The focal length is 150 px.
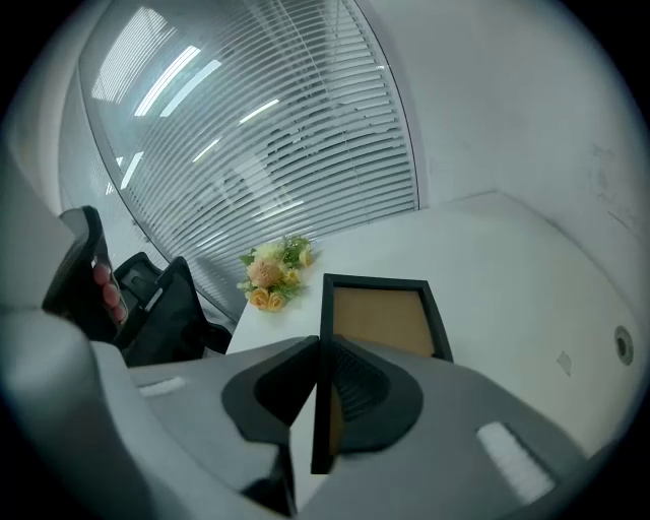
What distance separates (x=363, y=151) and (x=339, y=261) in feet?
1.017

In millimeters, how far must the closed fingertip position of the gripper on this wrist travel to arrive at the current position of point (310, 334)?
166

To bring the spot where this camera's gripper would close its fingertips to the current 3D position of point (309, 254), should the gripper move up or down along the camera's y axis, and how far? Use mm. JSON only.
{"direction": "up", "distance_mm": 66}

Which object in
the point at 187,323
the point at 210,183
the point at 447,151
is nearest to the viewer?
the point at 447,151

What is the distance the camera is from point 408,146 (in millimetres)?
338

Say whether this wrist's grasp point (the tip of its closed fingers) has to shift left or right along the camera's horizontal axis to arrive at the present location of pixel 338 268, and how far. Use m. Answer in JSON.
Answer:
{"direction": "right", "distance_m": 0.038}

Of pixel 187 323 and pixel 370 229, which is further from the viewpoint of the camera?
pixel 187 323

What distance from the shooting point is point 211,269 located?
642 millimetres

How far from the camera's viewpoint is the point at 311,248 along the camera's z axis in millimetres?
463

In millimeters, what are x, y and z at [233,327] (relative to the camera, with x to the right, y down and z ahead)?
(-649, 481, 936)

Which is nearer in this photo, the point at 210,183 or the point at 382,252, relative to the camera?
the point at 382,252

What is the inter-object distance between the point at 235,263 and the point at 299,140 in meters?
0.537

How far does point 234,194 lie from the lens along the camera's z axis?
1.427 feet

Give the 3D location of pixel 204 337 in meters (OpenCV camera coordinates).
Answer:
(-0.604, 0.393, 0.603)

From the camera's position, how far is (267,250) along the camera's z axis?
0.365 meters

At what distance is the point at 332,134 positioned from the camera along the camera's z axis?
1.117ft

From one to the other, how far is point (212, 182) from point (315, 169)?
339 millimetres

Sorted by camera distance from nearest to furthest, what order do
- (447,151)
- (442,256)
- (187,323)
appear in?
(442,256) → (447,151) → (187,323)

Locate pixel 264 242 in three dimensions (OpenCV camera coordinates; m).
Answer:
(-0.226, -0.064, 0.547)

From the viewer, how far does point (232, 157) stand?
1.195 ft

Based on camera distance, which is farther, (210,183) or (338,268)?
(210,183)

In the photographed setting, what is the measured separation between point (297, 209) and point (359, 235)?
21.2 centimetres

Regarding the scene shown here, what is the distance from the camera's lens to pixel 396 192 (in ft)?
1.409

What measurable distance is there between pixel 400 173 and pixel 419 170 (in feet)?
0.189

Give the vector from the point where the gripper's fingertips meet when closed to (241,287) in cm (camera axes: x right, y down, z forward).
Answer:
(-16.4, 0.5, 18.1)

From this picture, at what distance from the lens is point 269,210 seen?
474 mm

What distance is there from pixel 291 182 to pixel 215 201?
28.1 cm
